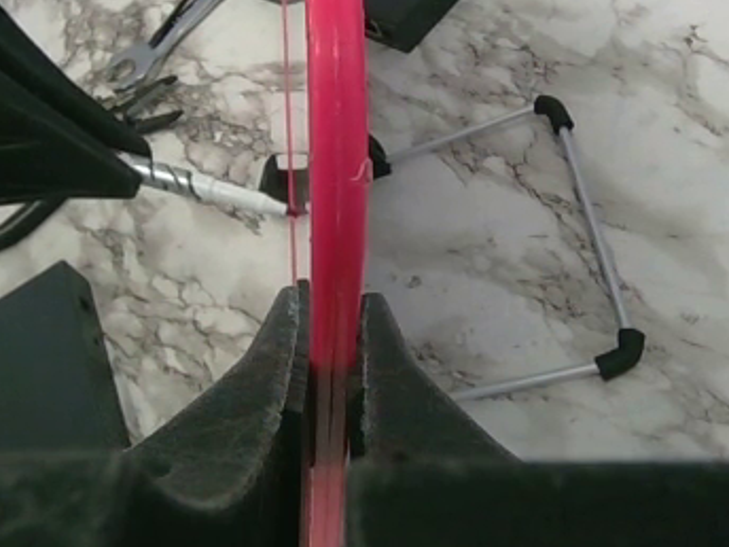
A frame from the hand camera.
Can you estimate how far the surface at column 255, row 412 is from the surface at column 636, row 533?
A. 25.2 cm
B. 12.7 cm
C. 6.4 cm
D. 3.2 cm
C. 6.4 cm
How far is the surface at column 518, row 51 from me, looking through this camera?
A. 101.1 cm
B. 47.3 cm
B. 47.3 cm
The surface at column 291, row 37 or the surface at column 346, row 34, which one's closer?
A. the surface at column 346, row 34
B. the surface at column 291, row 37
A. the surface at column 346, row 34
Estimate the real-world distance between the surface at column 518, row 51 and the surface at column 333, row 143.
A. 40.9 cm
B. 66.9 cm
A. 40.9 cm
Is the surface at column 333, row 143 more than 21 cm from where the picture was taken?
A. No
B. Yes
A. No
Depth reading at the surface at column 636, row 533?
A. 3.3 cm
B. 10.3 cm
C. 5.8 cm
A. 3.3 cm
